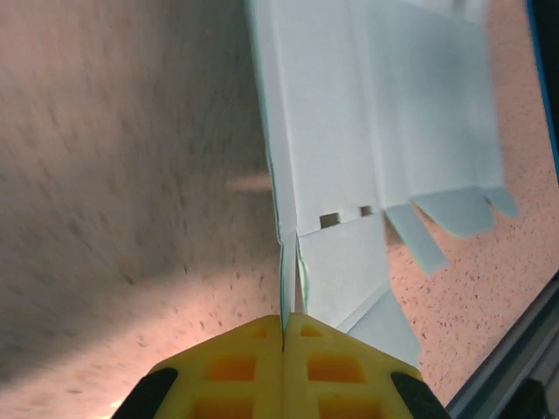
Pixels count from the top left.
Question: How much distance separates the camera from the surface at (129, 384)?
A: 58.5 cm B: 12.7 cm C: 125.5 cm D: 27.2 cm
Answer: B: 12.7 cm

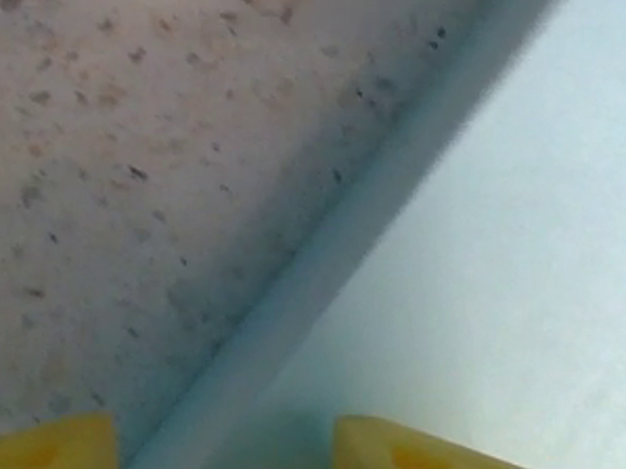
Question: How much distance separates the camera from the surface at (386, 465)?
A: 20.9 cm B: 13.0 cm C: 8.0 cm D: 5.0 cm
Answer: C: 8.0 cm

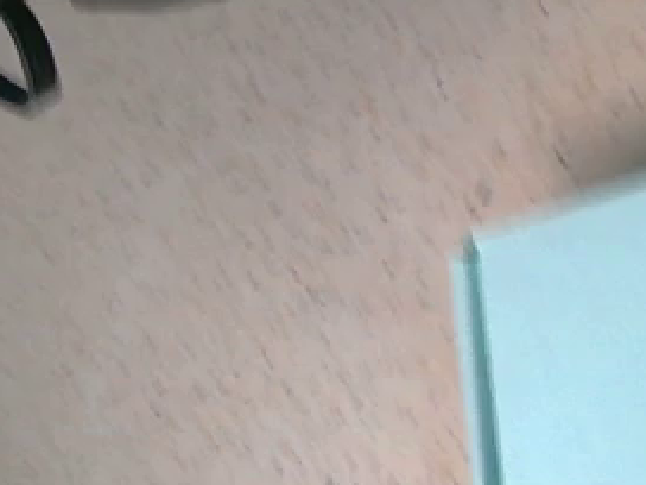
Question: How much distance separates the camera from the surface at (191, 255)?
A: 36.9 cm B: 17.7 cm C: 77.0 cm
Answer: A: 36.9 cm

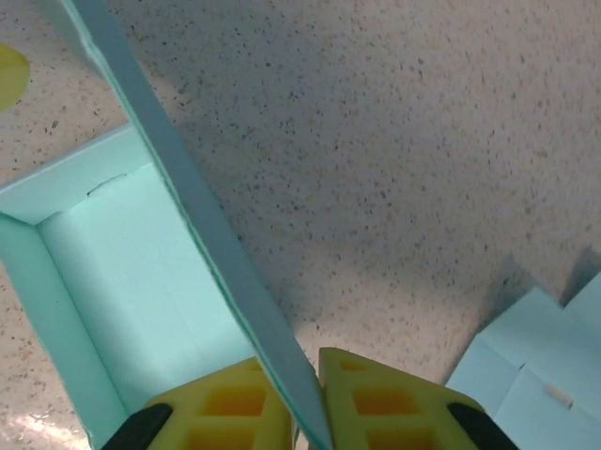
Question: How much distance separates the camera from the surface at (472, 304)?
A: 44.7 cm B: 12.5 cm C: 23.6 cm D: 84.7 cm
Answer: C: 23.6 cm

